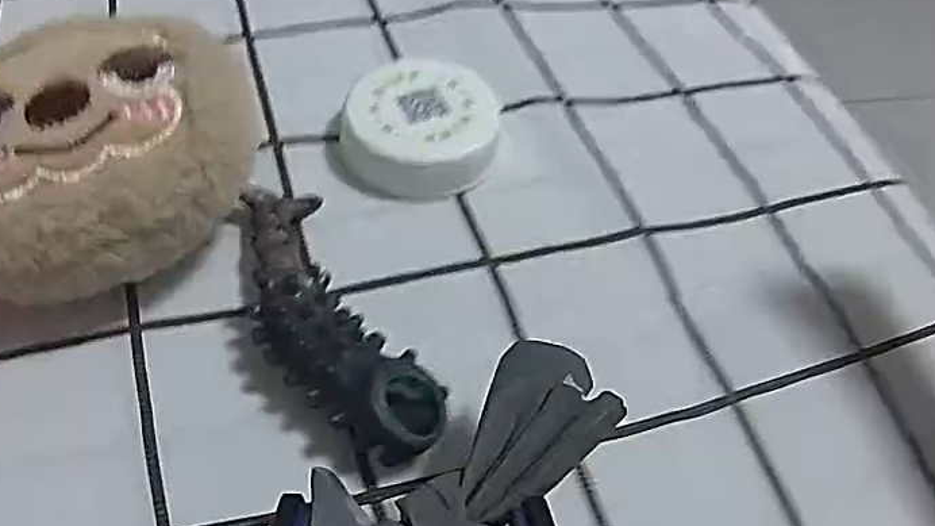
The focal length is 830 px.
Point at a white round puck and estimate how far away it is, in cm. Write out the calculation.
Pixel: (423, 127)
Edges: (335, 121), (500, 139)
Apparent size = √((500 − 335)² + (139 − 121)²) = 166 px
Actual size ≈ 3.9 cm
Depth = focal length × actual size ÷ apparent size = 830 × 3.9 ÷ 166 = 19.5 cm
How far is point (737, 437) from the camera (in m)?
0.160
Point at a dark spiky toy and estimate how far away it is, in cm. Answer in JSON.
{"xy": [326, 341], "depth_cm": 15.2}
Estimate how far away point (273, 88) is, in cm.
21.0
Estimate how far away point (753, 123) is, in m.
0.218
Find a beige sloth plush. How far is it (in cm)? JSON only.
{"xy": [89, 158], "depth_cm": 14.1}
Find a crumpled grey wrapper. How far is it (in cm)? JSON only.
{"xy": [522, 436], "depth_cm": 13.0}
